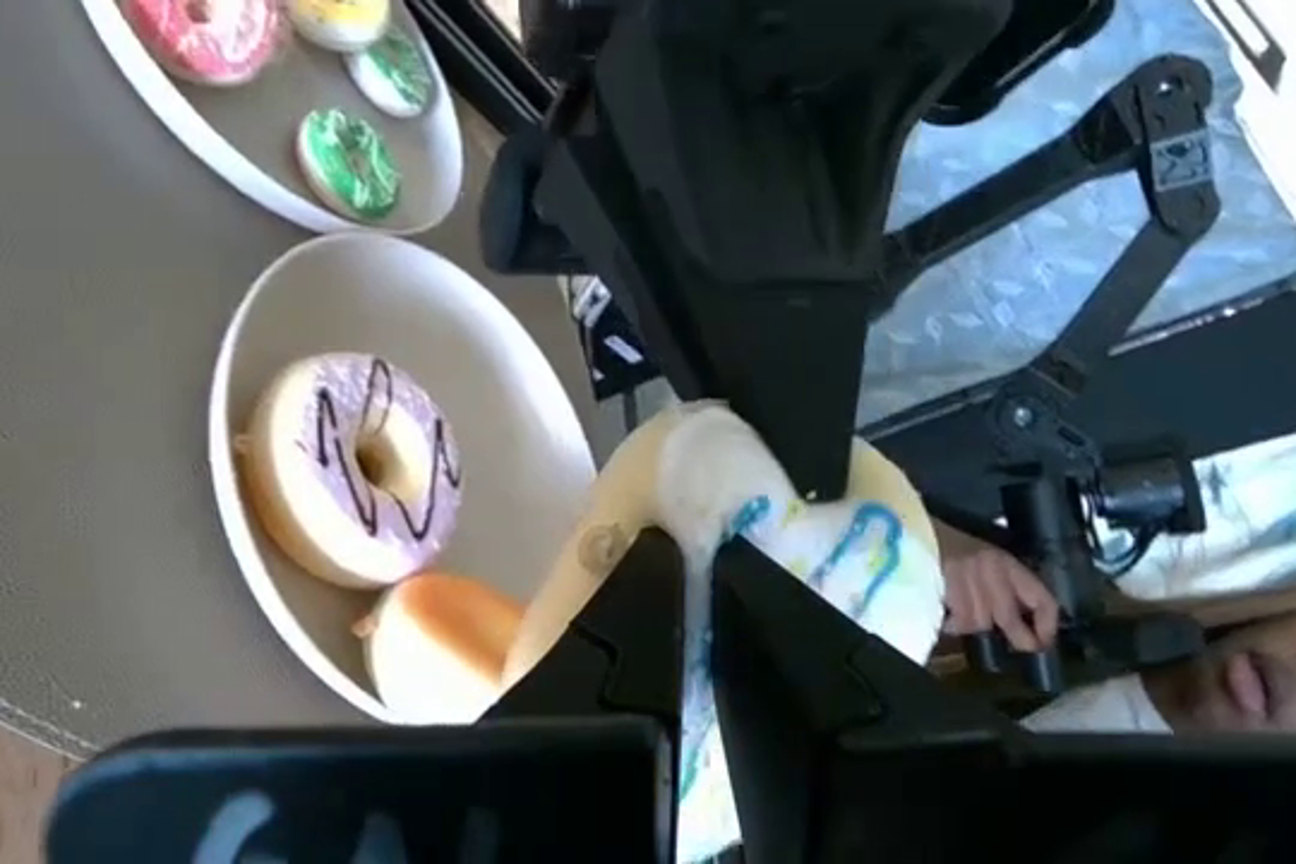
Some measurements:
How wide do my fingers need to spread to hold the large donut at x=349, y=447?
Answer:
77 mm
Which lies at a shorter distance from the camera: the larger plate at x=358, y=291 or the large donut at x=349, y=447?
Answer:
the large donut
